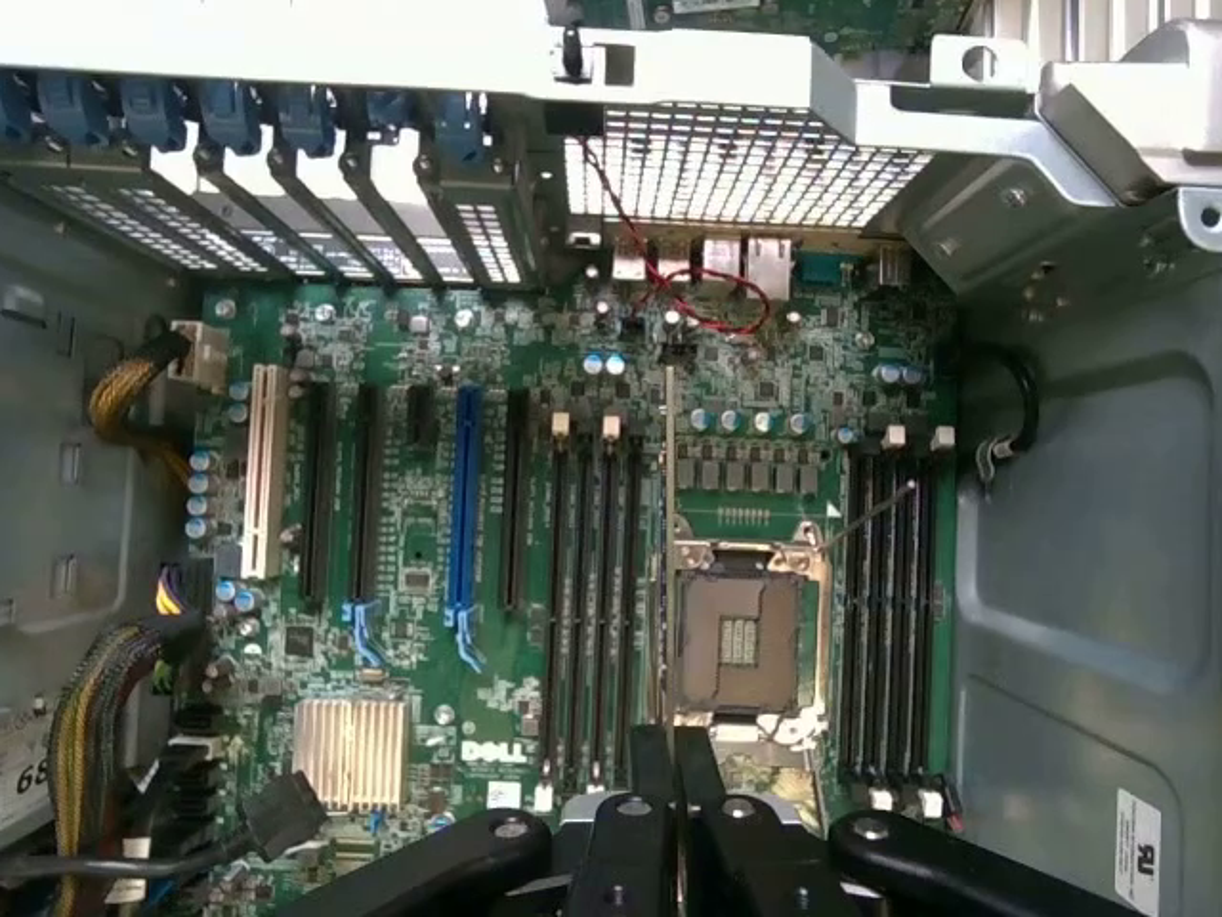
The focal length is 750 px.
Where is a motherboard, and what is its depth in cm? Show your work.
Position in the image: (506, 530)
Endpoints: (215, 601), (952, 559)
Apparent size = sqrt((952 - 215)^2 + (601 - 559)^2) = 738 px
Physical size ≈ 30.8 cm
Depth = focal length * physical size / apparent size = 750 * 30.8 / 738 = 31.3 cm
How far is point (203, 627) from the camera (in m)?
0.262
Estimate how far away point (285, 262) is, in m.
0.295
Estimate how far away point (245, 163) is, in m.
0.210
